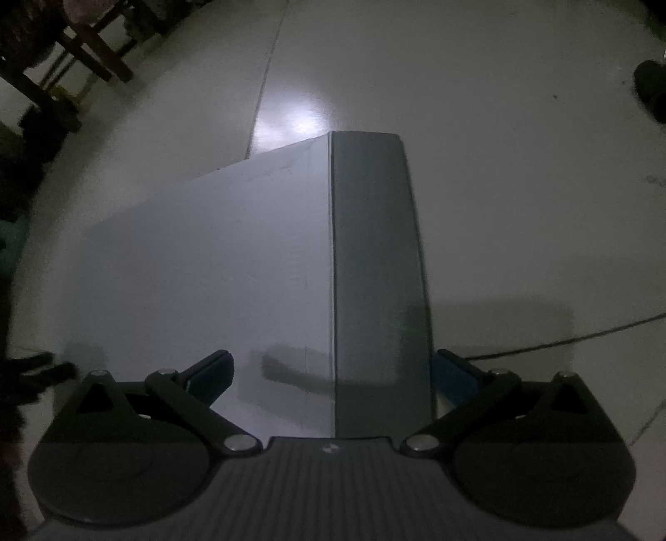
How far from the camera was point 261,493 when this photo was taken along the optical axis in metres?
0.04

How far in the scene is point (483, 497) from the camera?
37 mm

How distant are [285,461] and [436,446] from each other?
0.095ft

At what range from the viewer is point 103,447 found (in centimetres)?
4.3

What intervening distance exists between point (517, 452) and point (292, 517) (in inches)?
1.65

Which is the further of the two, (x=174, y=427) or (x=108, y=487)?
(x=174, y=427)

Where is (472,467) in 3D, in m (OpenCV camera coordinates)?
(0.024, 0.033, 0.044)

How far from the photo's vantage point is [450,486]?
0.136 feet

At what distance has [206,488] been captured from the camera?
4.0cm

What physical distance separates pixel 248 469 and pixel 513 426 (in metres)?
0.05

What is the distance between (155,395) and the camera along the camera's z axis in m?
0.07

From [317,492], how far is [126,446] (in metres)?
0.04

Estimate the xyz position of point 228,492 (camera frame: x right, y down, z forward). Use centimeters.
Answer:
(-1.8, 3.4, 4.0)

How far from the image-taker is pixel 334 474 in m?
0.05

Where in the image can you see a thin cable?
(562, 342)

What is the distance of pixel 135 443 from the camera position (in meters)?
0.05
